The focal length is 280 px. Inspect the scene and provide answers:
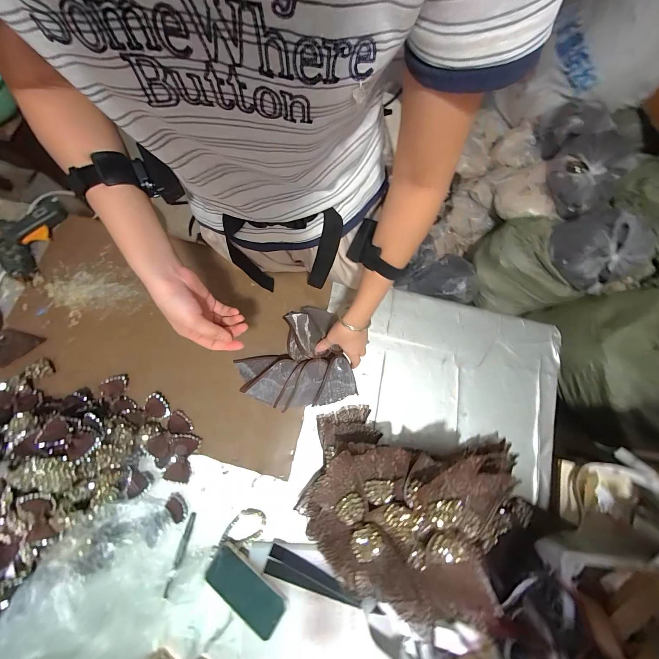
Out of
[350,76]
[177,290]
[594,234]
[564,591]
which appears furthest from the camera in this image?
[594,234]

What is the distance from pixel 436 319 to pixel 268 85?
22.14 inches

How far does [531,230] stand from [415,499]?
1.09 m

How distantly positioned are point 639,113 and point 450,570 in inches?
65.49

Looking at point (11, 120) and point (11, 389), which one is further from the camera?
point (11, 120)

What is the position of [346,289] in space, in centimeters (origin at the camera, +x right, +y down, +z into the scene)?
(3.9, -9.5, 66.4)

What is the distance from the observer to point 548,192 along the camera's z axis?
1059mm

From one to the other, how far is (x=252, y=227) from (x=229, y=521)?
55.5cm

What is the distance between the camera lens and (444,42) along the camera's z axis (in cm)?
19.4

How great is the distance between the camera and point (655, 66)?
1.00 m

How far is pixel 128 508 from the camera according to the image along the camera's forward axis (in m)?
0.54

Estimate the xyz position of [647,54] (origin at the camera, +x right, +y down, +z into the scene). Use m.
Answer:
(1.134, -0.978, 1.002)

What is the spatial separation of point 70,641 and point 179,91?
2.520 ft

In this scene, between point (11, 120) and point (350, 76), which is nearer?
point (350, 76)

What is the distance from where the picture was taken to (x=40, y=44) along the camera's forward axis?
0.637 ft

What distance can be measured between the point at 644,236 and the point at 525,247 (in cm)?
36.0

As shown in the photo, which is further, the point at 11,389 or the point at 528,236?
the point at 528,236

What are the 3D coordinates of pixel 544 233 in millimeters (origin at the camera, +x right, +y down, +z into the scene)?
(787, -353, 1031)

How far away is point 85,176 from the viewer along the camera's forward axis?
309mm

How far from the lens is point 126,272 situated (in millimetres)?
654

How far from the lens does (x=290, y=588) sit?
1.677 ft

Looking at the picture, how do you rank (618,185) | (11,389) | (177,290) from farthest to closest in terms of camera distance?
(618,185) → (11,389) → (177,290)

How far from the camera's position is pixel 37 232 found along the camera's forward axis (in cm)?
65.8
